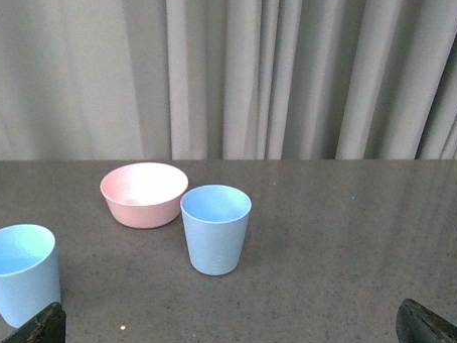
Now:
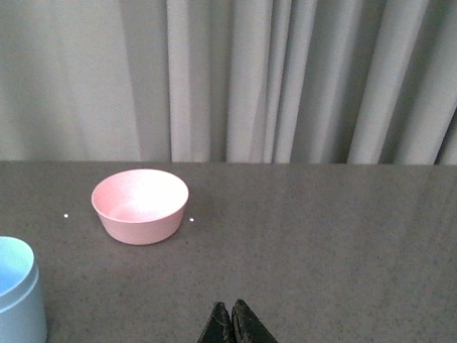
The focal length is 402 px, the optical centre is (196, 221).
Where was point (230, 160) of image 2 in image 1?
[226, 158]
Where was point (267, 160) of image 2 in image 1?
[260, 157]
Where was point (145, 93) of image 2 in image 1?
[147, 95]
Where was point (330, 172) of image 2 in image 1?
[319, 166]
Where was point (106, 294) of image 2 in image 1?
[114, 268]
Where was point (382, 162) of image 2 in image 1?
[366, 158]
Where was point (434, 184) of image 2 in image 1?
[415, 175]
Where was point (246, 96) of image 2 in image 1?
[239, 96]
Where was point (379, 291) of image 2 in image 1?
[362, 263]
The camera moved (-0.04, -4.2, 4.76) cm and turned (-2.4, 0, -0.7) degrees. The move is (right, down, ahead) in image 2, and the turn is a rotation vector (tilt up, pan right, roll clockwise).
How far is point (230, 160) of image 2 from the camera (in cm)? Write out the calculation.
In image 1: (226, 158)
Lens distortion: small
With the camera's turn undone = (226, 158) rotated by (2.4, 0, 0.7) degrees = (227, 141)
Disparity in y = 141 - 160 = -19 px
Pixels from centre = 141 - 221 = -80 px
Depth = (focal length * move down - pixels from centre * move ahead) / disparity = (402 * (-4.2) - (-80) * 4.76) / (-19) = (-1688.4 - (-380.8)) / (-19) = -1307.6 / (-19) = 68.8 cm
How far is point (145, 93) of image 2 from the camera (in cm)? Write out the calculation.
In image 1: (147, 95)
Lens distortion: small
With the camera's turn undone = (147, 95) rotated by (2.4, 0, 0.7) degrees = (148, 76)
Disparity in y = 76 - 93 = -17 px
Pixels from centre = 76 - 221 = -145 px
Depth = (focal length * move down - pixels from centre * move ahead) / disparity = (402 * (-4.2) - (-145) * 4.76) / (-17) = (-1688.4 - (-690.2)) / (-17) = -998.2 / (-17) = 58.7 cm
